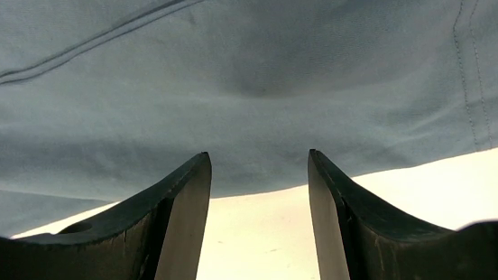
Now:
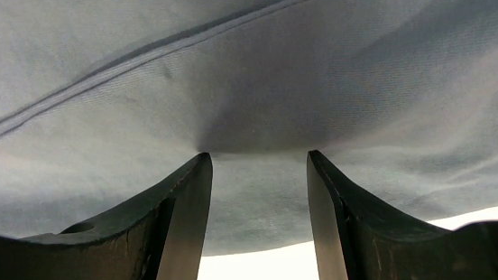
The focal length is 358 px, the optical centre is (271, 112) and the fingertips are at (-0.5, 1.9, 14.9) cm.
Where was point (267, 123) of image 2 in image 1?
[265, 66]
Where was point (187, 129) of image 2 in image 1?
[201, 71]
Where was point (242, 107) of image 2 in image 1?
[246, 51]
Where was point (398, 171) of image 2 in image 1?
[369, 123]
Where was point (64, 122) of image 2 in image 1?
[102, 60]
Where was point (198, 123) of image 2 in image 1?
[210, 65]
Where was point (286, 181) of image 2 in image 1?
[277, 131]
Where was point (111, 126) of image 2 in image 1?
[140, 64]
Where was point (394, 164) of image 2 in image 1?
[366, 117]
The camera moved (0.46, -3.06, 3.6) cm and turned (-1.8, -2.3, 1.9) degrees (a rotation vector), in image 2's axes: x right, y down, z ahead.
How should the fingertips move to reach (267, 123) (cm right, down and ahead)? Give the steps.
Match in image 1: (265, 66)
Lens distortion: small
With the camera's turn undone = (265, 66) rotated by (1.8, 2.3, -1.9) degrees = (278, 55)
Shift in y = 55 − 123 = -68 px
Pixels from centre = 55 − 112 = -57 px
Depth = (focal length × move down − pixels from centre × move ahead) / shift = (358 × (-3.06) − (-57) × 3.6) / (-68) = (-1095.48 − (-205.2)) / (-68) = -890.28 / (-68) = 13.1 cm
Right of the camera = (x − centre x) × depth / focal length = (267 − 271) × 13.1 / 358 = -0.1 cm
Down from the camera = (y − centre y) × depth / focal length = (123 − 112) × 13.1 / 358 = 0.4 cm
From the fingertips = (right, down, depth) − fingertips = (-0.1, 0.4, 13.1) − (-0.5, 1.9, 14.9) = (0.4, -1.5, -1.8) cm
Is that point where the fingertips would close? no
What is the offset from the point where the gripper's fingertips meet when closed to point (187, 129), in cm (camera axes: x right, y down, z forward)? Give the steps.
Match in image 1: (201, 71)
Lens distortion: small
With the camera's turn undone = (201, 71) rotated by (1.8, 2.3, -1.9) degrees = (214, 62)
Shift in y = 62 − 129 = -67 px
Pixels from centre = 62 − 112 = -50 px
Depth = (focal length × move down − pixels from centre × move ahead) / shift = (358 × (-3.06) − (-50) × 3.6) / (-67) = (-1095.48 − (-180)) / (-67) = -915.48 / (-67) = 13.7 cm
Right of the camera = (x − centre x) × depth / focal length = (187 − 271) × 13.7 / 358 = -3.2 cm
Down from the camera = (y − centre y) × depth / focal length = (129 − 112) × 13.7 / 358 = 0.7 cm
From the fingertips = (right, down, depth) − fingertips = (-3.2, 0.7, 13.7) − (-0.5, 1.9, 14.9) = (-2.7, -1.2, -1.2) cm
Is that point where the fingertips would close? maybe
